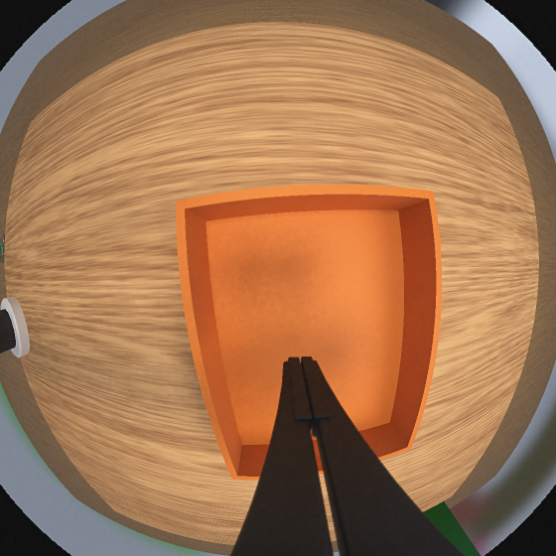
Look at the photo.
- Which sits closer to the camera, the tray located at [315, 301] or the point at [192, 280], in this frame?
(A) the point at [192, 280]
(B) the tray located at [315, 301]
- (A) the point at [192, 280]
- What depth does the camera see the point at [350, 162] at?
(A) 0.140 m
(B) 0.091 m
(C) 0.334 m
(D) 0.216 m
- (A) 0.140 m
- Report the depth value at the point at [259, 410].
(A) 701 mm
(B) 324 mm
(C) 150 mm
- (C) 150 mm
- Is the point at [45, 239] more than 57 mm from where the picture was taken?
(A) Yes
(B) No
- (A) Yes
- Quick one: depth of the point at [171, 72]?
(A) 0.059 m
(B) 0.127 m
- (B) 0.127 m
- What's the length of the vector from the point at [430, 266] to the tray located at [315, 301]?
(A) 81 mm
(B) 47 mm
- (A) 81 mm
